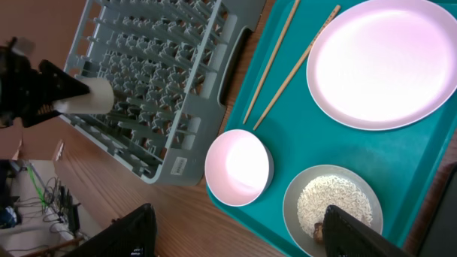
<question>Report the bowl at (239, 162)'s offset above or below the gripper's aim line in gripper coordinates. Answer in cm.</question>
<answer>Down: 16.2 cm.</answer>
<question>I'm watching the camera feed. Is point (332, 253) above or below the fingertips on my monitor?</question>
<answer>Below.</answer>
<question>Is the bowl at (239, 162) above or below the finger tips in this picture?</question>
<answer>Above.</answer>
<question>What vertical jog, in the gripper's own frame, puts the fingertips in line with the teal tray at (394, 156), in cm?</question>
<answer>Down: 9.3 cm.</answer>
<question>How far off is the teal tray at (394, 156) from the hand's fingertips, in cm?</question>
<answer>30.0 cm.</answer>
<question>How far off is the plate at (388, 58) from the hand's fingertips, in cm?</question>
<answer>34.1 cm.</answer>
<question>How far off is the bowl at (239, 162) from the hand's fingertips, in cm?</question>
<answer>33.4 cm.</answer>
